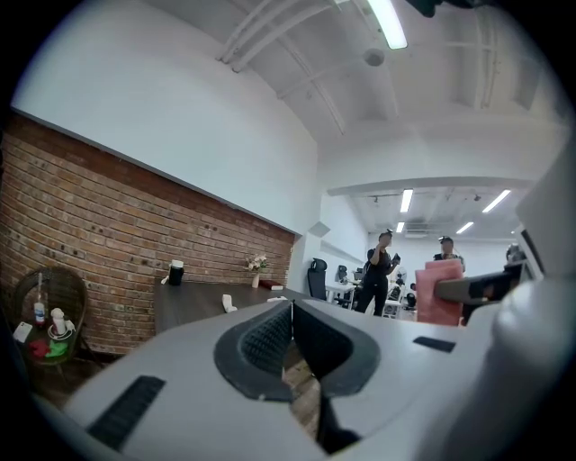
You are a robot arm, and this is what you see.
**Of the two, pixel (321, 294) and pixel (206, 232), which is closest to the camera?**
Pixel (206, 232).

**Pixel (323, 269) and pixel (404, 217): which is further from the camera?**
Pixel (404, 217).

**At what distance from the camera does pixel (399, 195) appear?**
About 3.00 m.

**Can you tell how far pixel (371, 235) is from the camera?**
About 5.68 m.

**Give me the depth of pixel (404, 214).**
About 3.86 m.

